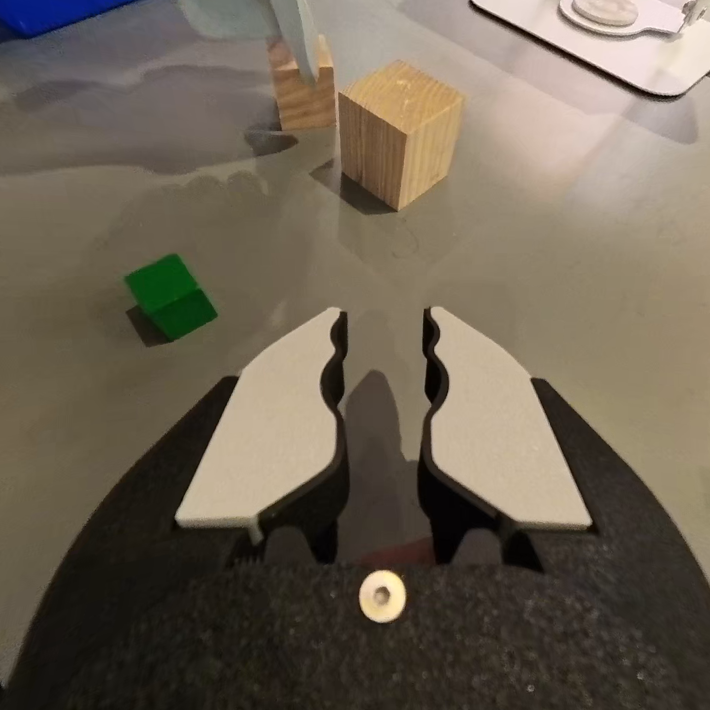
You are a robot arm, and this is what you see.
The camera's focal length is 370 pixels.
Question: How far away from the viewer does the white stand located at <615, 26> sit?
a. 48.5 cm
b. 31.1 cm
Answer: b

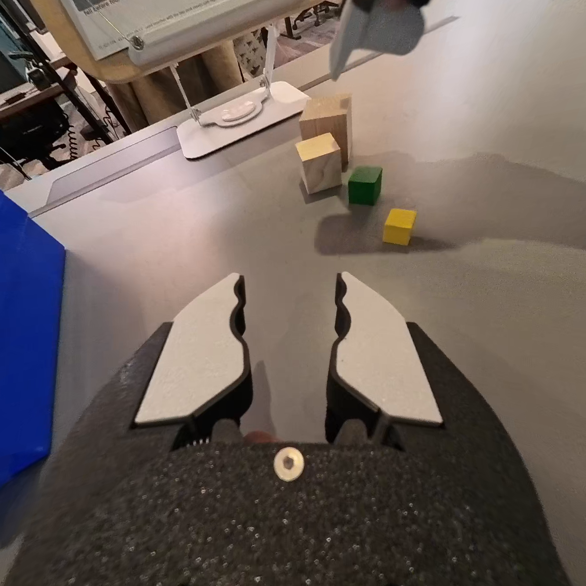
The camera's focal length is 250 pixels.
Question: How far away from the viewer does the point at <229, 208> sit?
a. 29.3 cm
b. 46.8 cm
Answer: a

